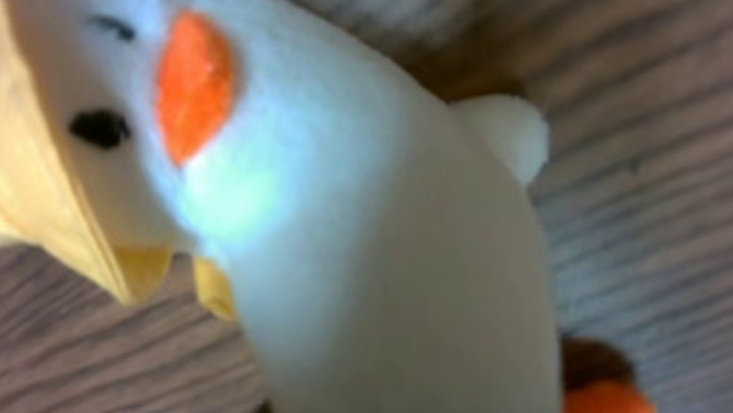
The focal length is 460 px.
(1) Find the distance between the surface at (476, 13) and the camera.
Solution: 0.092 meters
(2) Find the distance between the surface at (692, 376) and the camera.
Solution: 0.119 meters
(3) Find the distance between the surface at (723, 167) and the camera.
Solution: 0.097 meters
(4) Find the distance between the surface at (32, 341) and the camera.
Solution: 0.146 meters
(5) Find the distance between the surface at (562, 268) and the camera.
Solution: 0.112 meters
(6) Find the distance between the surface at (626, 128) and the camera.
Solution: 0.097 meters
